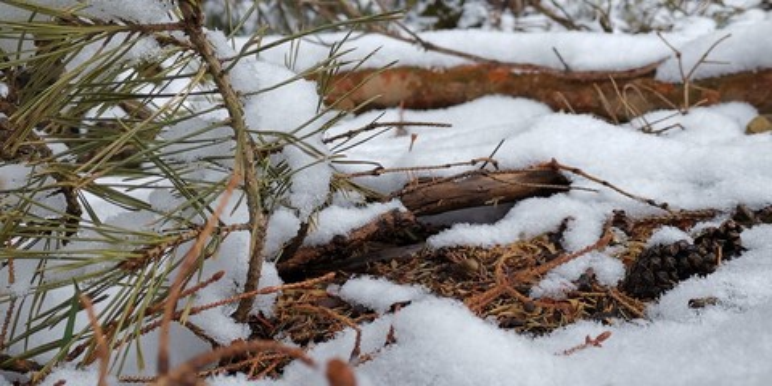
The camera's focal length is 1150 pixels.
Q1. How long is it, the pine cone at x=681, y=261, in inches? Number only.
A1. 2.1

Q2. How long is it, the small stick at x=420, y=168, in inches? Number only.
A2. 2.9

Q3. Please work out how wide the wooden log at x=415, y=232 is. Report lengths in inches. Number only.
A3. 1.2

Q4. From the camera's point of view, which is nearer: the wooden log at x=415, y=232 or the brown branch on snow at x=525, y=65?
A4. wooden log

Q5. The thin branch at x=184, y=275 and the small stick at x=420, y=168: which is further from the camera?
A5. small stick

